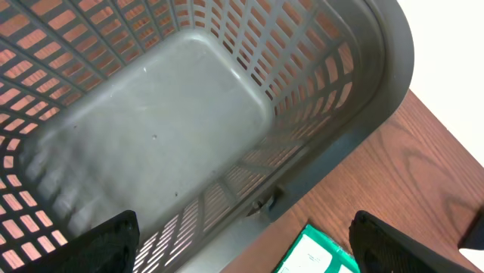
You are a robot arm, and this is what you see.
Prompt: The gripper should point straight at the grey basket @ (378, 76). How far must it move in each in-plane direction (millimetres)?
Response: 108 millimeters to the right, 30 millimeters up.

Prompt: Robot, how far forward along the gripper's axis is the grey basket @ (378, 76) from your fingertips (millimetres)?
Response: 125 millimeters.

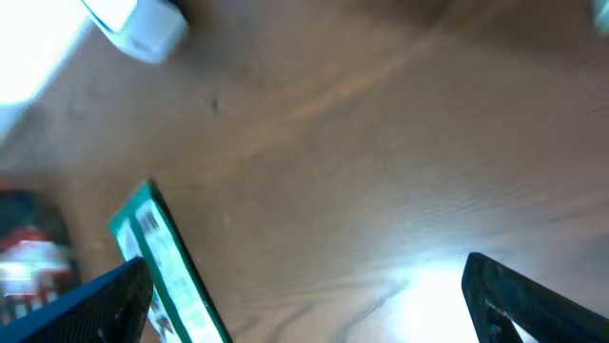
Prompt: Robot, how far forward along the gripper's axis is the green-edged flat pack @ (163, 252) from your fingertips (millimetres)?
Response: 277 millimeters.

